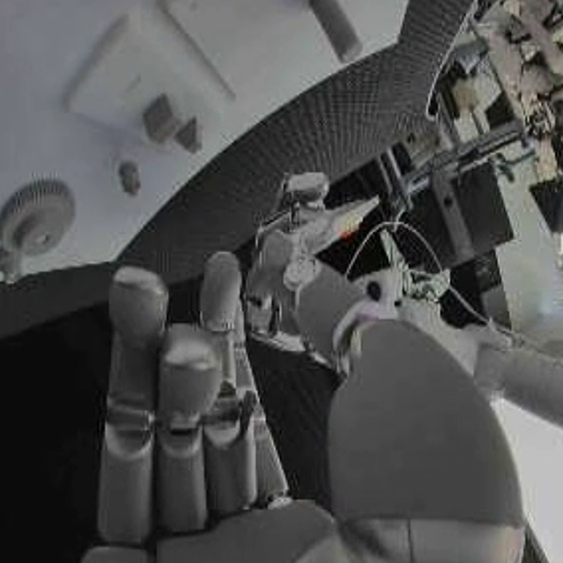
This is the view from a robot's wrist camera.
1. Would you say the point at (367, 143) or the point at (102, 177) is farther from the camera?
the point at (367, 143)
2. Would you say the point at (510, 264) or the point at (113, 167) is farther from the camera?
the point at (510, 264)
3. Would you say the point at (135, 88) or the point at (110, 181) is farther from the camera?
the point at (110, 181)
